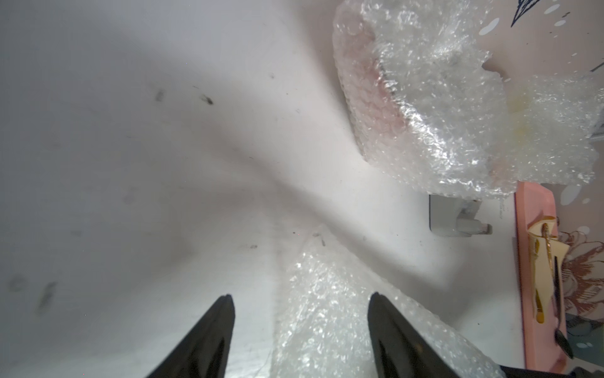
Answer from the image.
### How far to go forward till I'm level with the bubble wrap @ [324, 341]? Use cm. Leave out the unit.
2.6

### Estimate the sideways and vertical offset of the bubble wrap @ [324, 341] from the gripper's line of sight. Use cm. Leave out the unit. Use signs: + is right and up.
[1.7, -7.4]

